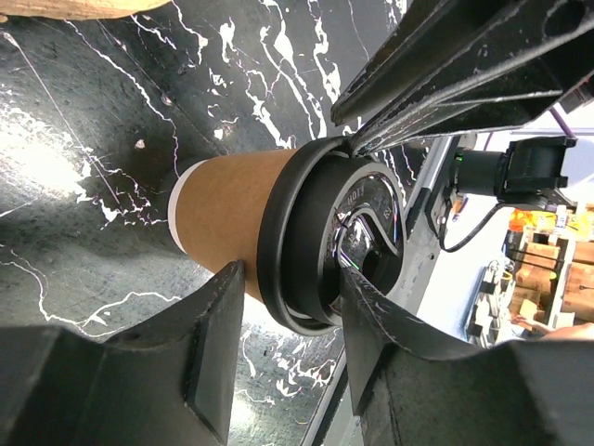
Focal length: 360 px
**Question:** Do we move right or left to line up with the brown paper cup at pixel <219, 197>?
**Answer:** Pretty sure it's left.

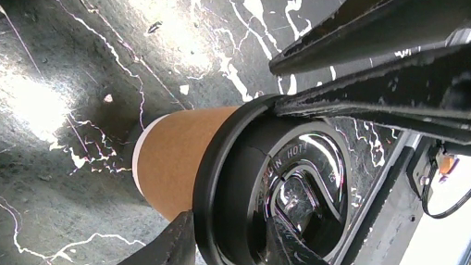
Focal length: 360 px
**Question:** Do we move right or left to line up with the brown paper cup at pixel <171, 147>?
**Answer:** Pretty sure it's left.

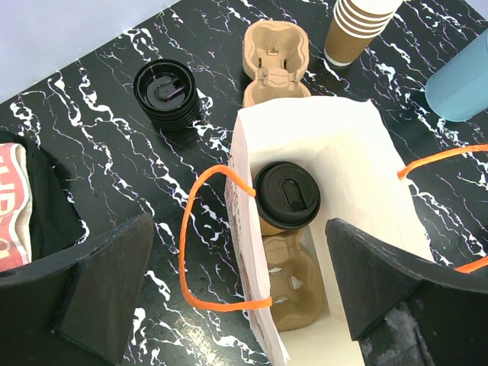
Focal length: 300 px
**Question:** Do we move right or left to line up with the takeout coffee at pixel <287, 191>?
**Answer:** Pretty sure it's right.

